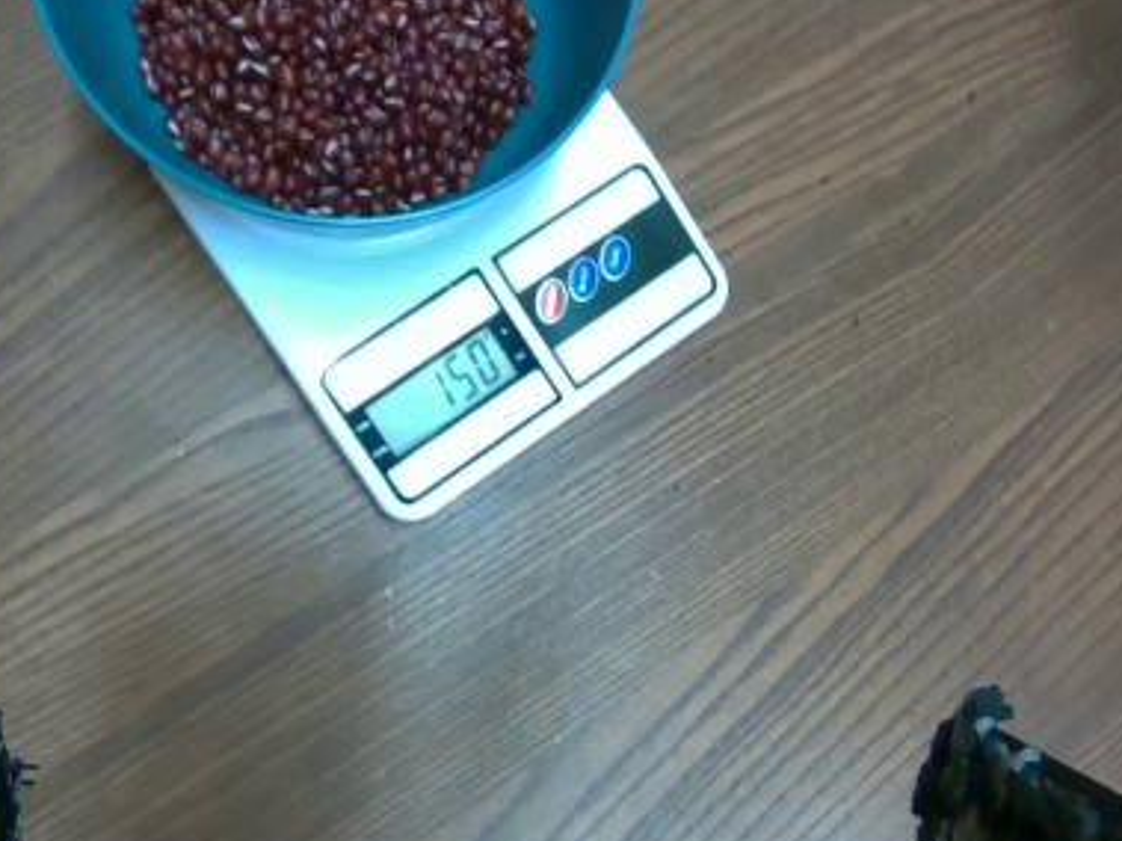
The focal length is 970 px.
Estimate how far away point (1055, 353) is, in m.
0.387
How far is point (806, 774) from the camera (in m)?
0.354
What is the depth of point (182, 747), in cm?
32.5
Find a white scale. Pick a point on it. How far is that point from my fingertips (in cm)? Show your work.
Where the fingertips would meet: pixel (473, 766), depth ≈ 9.5 cm
White scale: pixel (463, 324), depth ≈ 33.5 cm
Forward = object depth − fingertip depth = 33.5 − 9.5 = 24.0 cm
Right of the fingertips ≈ -0.6 cm
Down from the fingertips ≈ -6.9 cm
Straight-line distance = √(forward² + right² + down²) = √(24.0² + (-0.6)² + (-6.9)²) = 25.0 cm
